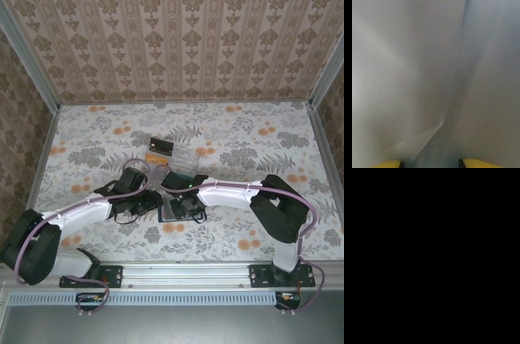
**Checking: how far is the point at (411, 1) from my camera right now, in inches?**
Roughly 3.2 inches.

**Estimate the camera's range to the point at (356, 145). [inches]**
Roughly 3.8 inches from the viewpoint.

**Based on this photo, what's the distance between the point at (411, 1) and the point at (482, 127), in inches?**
Best guess: 2.0 inches.

